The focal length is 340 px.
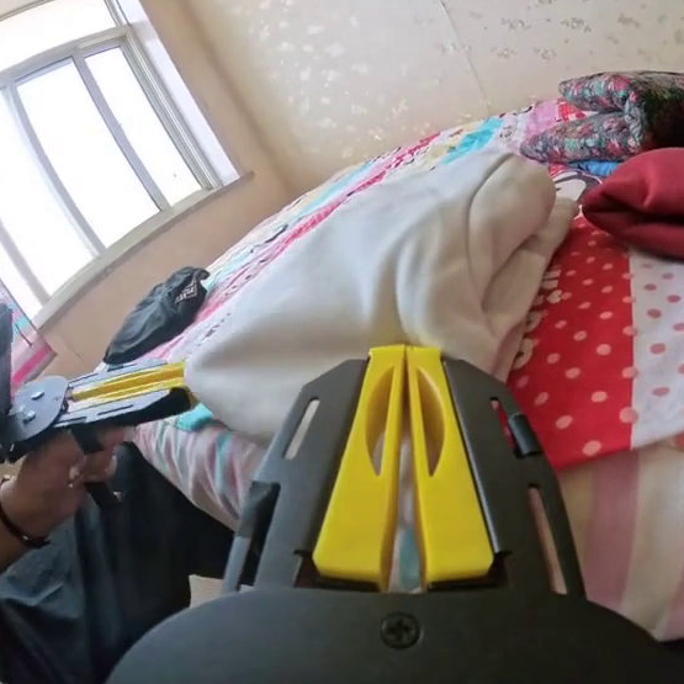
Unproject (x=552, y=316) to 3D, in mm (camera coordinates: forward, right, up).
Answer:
(179, 123, 17)

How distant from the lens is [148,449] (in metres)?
0.432

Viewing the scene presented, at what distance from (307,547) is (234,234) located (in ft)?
6.328

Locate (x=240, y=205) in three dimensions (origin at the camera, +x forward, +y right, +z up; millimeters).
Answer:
(1831, -575, 754)

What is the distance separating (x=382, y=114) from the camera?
1486 mm

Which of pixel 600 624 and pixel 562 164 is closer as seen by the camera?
pixel 600 624

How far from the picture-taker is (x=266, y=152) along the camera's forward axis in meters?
1.952

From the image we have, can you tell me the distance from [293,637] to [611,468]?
12.4cm

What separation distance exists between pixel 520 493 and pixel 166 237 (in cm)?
181.7

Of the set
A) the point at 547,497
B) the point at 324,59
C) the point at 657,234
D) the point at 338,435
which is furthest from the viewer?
the point at 324,59

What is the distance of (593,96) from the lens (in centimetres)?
28.9

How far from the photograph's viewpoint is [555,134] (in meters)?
0.369

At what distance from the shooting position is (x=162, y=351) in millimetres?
637

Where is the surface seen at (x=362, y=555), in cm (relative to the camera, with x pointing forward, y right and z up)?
(5.8, 0.3, -4.0)

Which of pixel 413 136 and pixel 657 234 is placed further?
pixel 413 136

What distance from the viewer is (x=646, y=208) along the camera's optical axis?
154 mm

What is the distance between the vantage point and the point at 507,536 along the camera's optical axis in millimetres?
56

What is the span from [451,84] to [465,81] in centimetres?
6.3

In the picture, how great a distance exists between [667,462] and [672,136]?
32.5 cm

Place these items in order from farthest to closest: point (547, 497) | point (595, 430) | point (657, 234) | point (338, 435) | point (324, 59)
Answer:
point (324, 59) > point (657, 234) > point (595, 430) > point (338, 435) > point (547, 497)

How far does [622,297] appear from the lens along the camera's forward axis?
0.509ft

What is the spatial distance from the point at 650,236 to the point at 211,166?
2.192 meters
